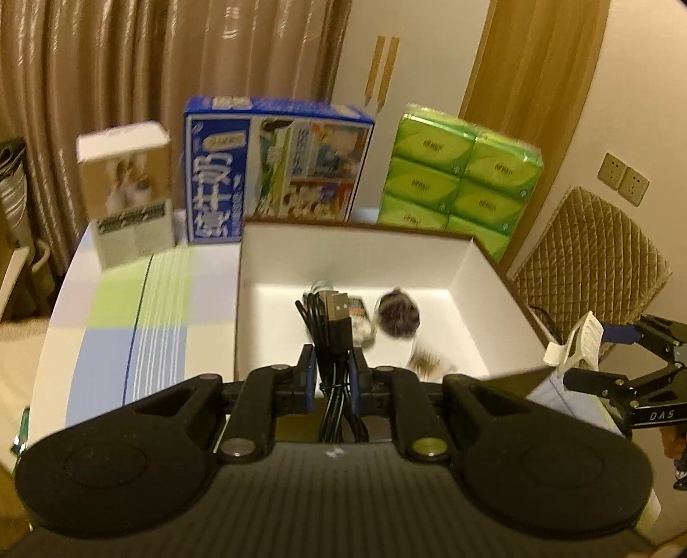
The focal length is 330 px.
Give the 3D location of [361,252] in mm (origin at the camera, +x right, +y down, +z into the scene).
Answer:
(25, -36, 455)

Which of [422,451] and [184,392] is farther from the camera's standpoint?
[184,392]

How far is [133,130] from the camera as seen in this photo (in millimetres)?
370

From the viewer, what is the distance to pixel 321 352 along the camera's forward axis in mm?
144

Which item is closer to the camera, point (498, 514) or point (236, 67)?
point (498, 514)

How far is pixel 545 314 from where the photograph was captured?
892 millimetres

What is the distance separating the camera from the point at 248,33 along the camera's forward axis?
95.5cm

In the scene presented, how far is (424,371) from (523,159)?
38.6 cm

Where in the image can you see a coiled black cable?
(336, 341)

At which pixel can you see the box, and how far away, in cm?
[468,267], 48.8 cm

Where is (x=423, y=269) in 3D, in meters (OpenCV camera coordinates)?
(0.124, -0.015, 0.499)

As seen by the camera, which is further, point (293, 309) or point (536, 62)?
point (536, 62)

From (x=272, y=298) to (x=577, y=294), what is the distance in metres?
0.867

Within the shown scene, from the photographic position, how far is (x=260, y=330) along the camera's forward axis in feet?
1.324

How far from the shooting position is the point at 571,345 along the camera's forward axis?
9.12 inches

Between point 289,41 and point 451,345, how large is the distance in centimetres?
123.8

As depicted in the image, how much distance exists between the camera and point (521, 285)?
98.1 cm

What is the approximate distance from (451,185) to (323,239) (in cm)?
27.2

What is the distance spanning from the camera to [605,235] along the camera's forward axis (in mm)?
703
